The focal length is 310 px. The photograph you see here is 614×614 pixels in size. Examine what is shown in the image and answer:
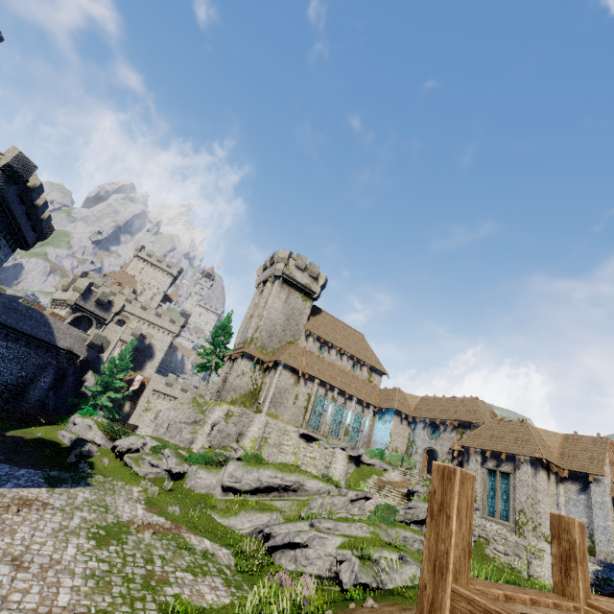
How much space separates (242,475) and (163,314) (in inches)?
2051

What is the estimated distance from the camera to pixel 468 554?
3.15 meters

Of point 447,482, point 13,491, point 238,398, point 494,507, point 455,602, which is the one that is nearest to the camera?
point 455,602

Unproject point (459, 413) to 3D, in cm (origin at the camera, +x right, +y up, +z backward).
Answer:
(1670, -1164, -3372)

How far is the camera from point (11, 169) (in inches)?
786

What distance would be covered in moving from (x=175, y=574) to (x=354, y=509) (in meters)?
11.5

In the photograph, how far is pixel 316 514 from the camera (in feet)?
51.6

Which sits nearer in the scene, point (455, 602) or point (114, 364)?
point (455, 602)

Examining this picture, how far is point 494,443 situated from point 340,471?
1366 centimetres

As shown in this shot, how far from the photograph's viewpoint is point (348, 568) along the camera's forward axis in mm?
12750

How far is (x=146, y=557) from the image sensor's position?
35.7ft

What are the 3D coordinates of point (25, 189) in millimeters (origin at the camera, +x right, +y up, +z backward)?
(-20307, 8476, -22141)

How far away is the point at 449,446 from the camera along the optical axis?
32500mm

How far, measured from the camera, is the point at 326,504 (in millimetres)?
16984

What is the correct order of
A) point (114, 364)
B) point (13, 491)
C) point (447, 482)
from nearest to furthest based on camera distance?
1. point (447, 482)
2. point (13, 491)
3. point (114, 364)

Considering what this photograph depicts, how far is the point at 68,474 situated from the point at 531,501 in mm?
31117

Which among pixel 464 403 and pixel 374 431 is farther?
pixel 374 431

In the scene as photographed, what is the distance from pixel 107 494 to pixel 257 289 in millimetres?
29032

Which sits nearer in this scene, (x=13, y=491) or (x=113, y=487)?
(x=13, y=491)

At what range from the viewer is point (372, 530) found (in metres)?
15.0

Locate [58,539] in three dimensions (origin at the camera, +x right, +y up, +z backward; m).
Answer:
(-8.19, -7.65, -10.09)

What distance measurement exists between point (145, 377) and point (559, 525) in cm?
6093

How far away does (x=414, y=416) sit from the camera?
3716cm
